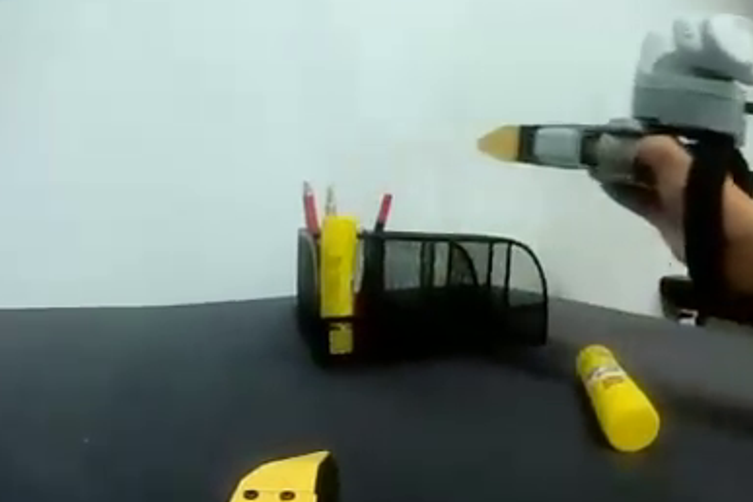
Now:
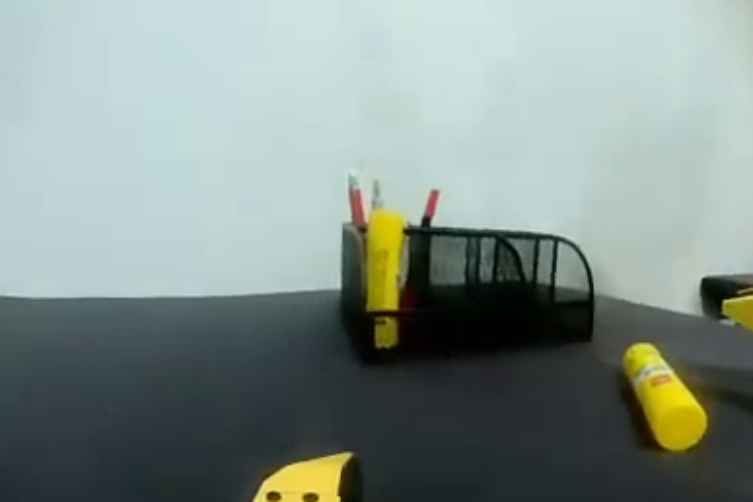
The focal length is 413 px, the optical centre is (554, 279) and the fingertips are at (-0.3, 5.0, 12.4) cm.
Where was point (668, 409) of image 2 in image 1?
[621, 410]
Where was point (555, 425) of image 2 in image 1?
[509, 428]
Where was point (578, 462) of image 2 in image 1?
[533, 464]
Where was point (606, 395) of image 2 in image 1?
[560, 397]
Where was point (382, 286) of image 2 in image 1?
[336, 292]
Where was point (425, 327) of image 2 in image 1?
[380, 333]
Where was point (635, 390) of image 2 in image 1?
[588, 391]
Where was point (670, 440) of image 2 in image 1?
[622, 441]
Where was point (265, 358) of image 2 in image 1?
[225, 366]
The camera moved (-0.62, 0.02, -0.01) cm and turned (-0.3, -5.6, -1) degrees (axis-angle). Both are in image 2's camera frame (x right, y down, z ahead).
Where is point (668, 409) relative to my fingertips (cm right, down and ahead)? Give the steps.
Match in image 1: (621, 410)
Lens distortion: small
With the camera's turn undone = (621, 410) rotated by (0.3, 5.6, 1) degrees = (661, 412)
Disparity in x = 661 - 668 = -7 px, too small to triangulate
Estimated depth: about 19.8 cm
Right of the camera: about 5.8 cm
Down from the camera: about 6.6 cm
From the fingertips = (right, down, depth) - fingertips = (5.8, 6.6, 19.8) - (-0.3, 5.0, 12.4) = (6.1, 1.6, 7.4) cm
Between the fingers? no
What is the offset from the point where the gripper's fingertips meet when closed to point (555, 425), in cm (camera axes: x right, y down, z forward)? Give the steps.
Match in image 1: (509, 428)
Lens distortion: small
With the camera's turn undone = (509, 428) rotated by (0.3, 5.6, 1) degrees = (547, 424)
Disparity in x = 547 - 555 = -8 px, too small to triangulate
Estimated depth: about 22.2 cm
Right of the camera: about 0.0 cm
Down from the camera: about 8.2 cm
From the fingertips = (right, down, depth) - fingertips = (0.0, 8.2, 22.2) - (-0.3, 5.0, 12.4) = (0.3, 3.2, 9.8) cm
Between the fingers? no
